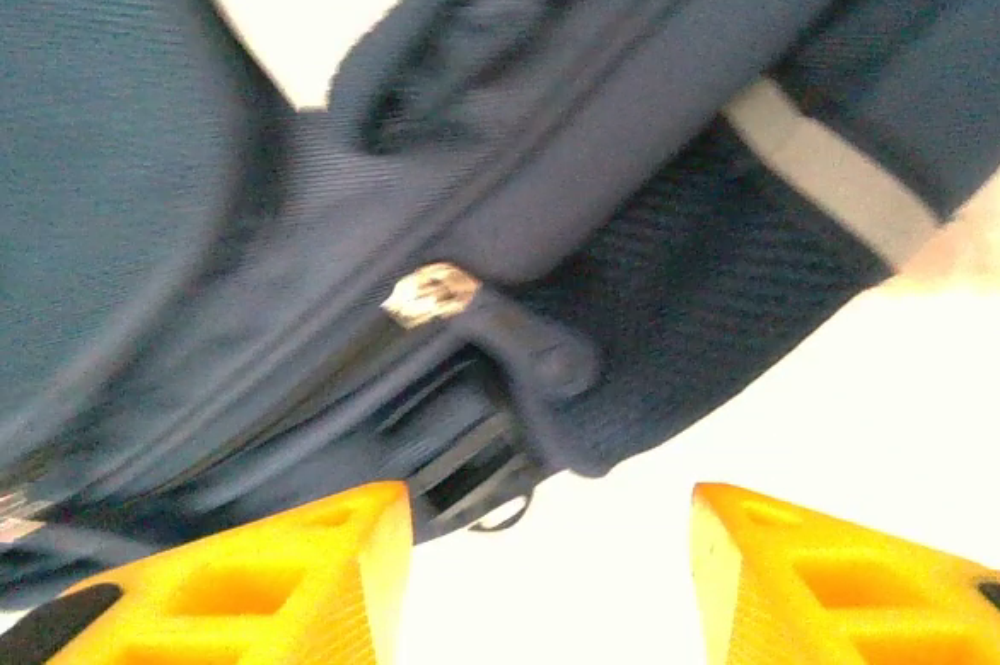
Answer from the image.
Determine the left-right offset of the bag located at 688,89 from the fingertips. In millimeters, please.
23 mm right

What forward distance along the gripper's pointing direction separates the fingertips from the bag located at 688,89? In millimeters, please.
~41 mm

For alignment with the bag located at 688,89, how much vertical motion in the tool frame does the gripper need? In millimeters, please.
50 mm up

